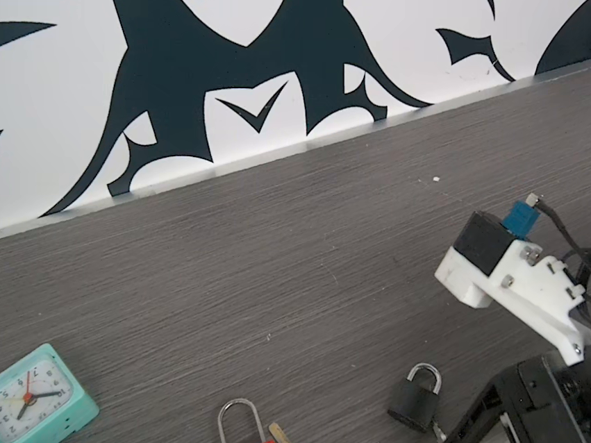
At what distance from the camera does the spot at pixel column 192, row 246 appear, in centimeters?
47.7
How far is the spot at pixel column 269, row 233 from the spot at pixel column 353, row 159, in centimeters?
14.7
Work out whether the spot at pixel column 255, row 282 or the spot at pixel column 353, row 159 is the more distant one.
spot at pixel column 353, row 159
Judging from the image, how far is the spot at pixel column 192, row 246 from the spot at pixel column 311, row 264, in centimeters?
12.1
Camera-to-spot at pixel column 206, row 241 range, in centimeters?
48.2
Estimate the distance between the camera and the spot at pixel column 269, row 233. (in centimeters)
48.3
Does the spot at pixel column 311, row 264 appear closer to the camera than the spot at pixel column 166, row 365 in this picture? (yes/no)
No
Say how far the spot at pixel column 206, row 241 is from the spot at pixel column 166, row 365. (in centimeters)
13.3
